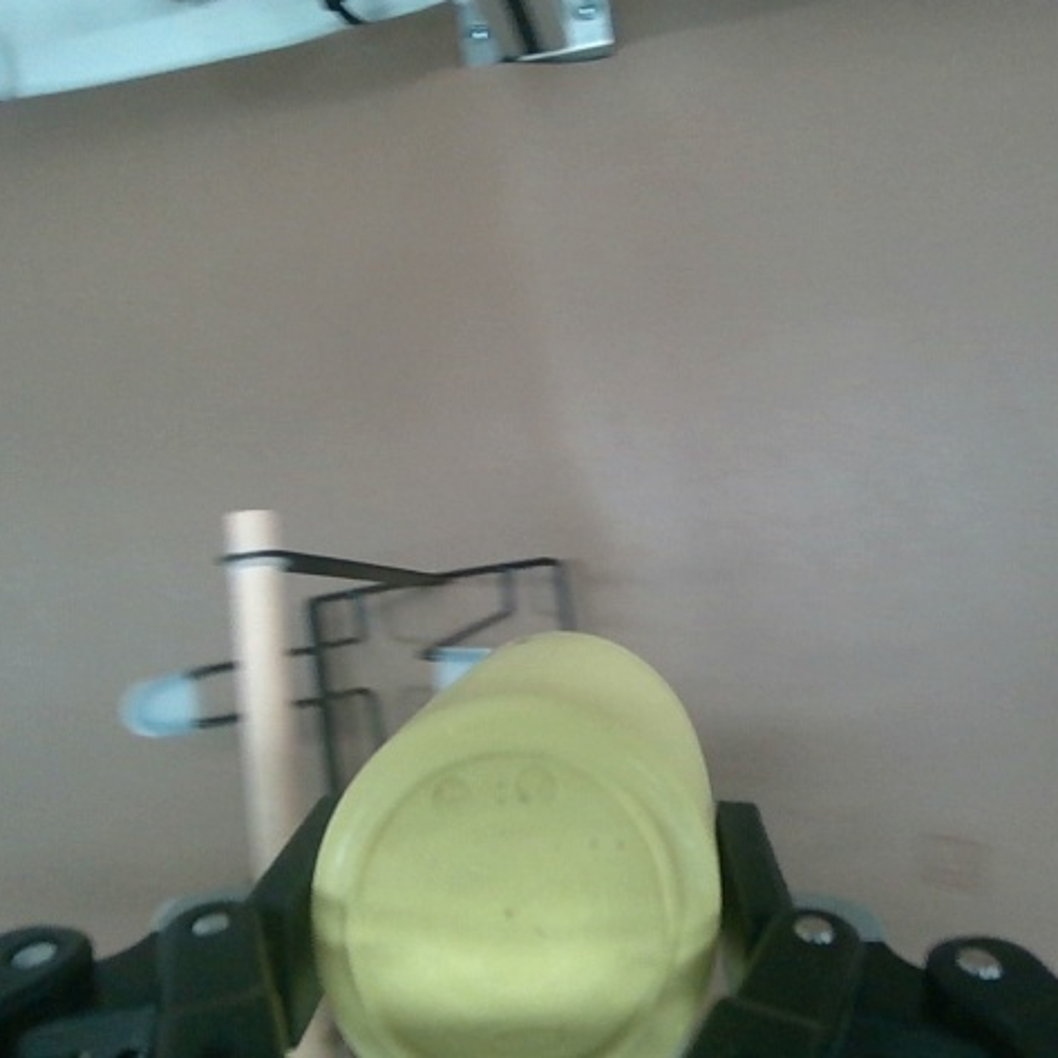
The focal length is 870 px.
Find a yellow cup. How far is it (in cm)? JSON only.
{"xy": [517, 884], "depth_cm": 11.9}
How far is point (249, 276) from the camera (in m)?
0.472
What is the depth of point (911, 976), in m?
0.110
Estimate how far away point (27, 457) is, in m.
0.482
